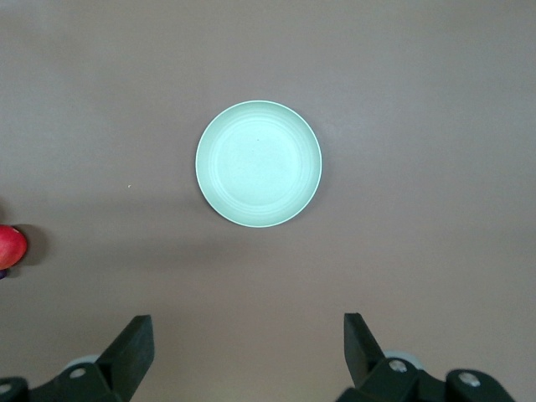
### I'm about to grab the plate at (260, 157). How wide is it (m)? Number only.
0.223

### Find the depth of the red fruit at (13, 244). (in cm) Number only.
55.9

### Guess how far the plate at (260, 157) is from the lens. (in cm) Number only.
59.5

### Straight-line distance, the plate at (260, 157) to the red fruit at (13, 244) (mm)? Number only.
457

